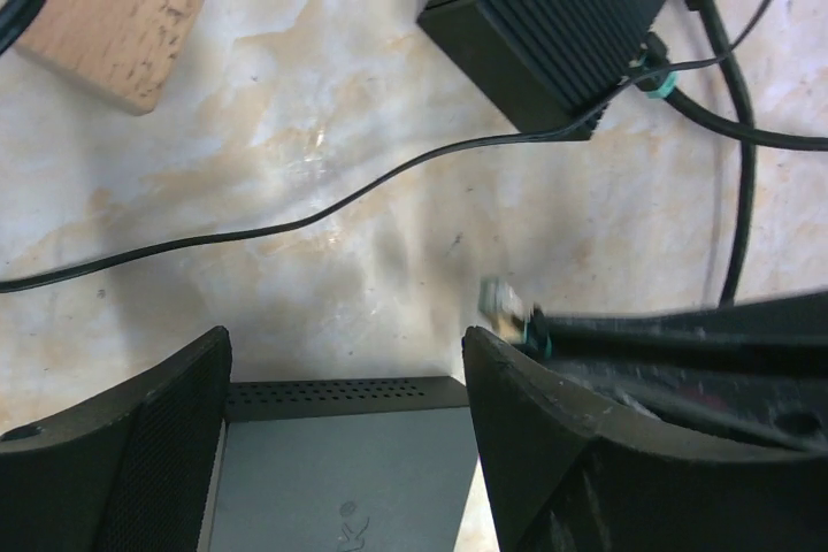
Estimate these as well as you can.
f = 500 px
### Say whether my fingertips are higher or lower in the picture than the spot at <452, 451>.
Higher

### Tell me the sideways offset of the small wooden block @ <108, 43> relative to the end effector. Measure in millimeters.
Left by 48 millimeters

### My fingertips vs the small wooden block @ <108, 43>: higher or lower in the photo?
Lower

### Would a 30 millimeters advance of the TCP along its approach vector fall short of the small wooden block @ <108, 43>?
No

